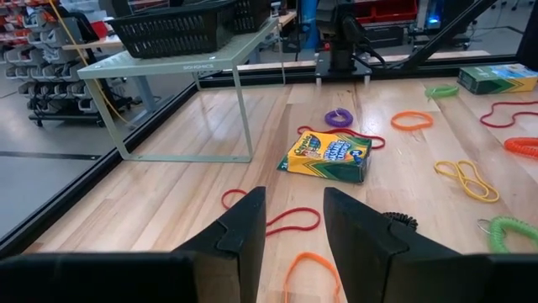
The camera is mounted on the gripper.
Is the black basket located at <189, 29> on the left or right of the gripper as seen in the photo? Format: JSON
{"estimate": "left"}
